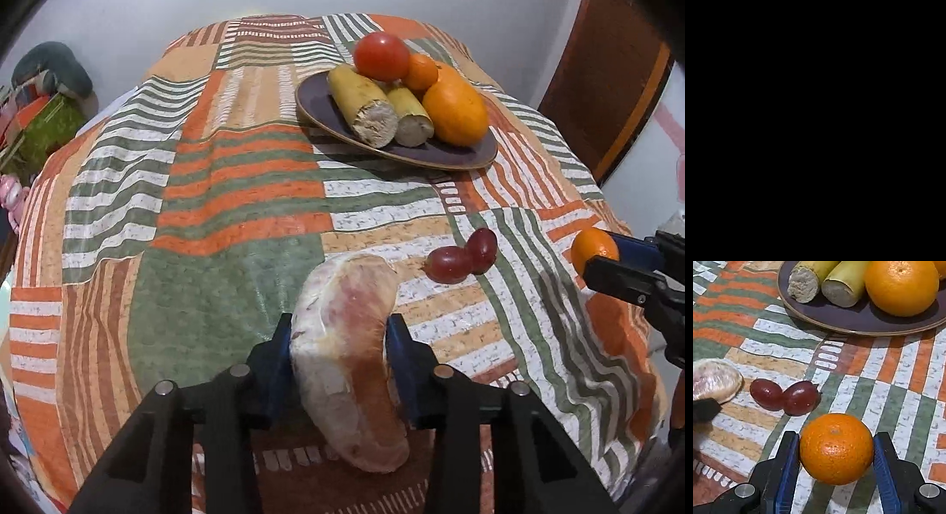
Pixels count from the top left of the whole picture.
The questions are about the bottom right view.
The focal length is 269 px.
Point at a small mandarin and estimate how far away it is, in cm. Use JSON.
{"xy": [837, 449], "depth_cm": 10.5}
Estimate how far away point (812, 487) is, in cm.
15.2
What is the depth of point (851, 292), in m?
0.221
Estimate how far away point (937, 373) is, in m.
0.193
